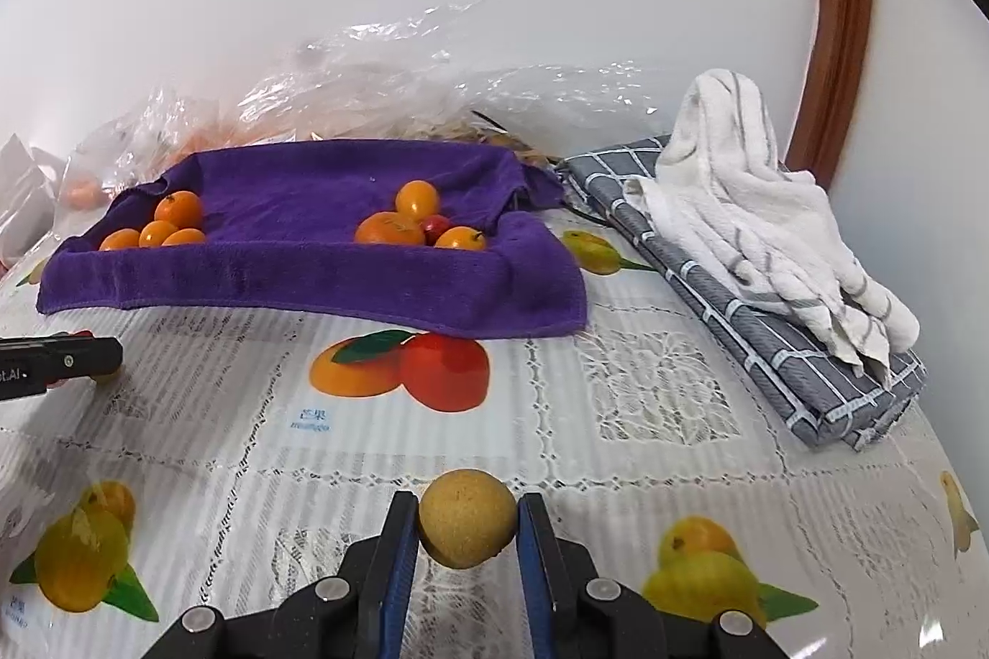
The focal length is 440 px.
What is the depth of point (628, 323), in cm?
24.1
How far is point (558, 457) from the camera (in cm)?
17.4
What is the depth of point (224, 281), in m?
0.22
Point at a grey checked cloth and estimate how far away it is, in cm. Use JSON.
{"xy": [823, 402], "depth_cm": 16.9}
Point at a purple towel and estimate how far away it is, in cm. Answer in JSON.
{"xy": [284, 208], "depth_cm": 31.2}
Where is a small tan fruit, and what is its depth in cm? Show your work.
Position in the image: (467, 512)
Endpoints: (468, 469), (468, 568)
Size in pixels = 568 - 469 = 99 px
Real size ≈ 2.6 cm
Distance from the camera = focal length * real size / size in pixels = 440 * 2.6 / 99 = 11.6 cm
